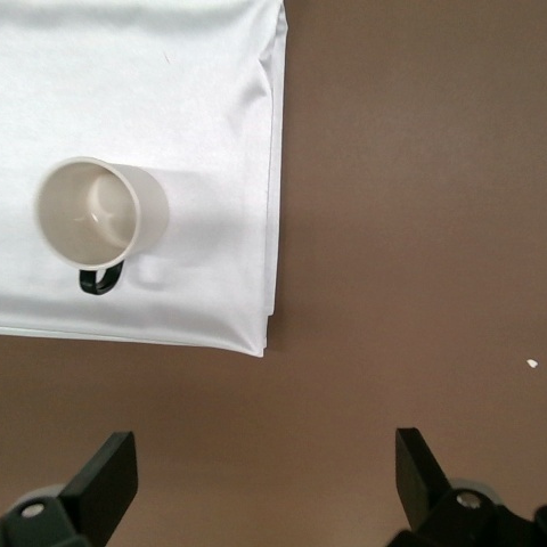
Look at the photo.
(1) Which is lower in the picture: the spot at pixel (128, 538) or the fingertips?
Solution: The spot at pixel (128, 538)
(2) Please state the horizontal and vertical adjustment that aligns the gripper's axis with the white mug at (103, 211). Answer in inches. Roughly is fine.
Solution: Left by 7 inches, then up by 4 inches
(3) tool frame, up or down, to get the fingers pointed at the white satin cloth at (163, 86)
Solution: Up
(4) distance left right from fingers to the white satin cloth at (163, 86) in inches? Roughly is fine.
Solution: Left by 5 inches
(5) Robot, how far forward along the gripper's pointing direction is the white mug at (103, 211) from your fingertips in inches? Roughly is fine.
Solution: About 12 inches
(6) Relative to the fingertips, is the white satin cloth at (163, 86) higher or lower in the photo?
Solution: Higher
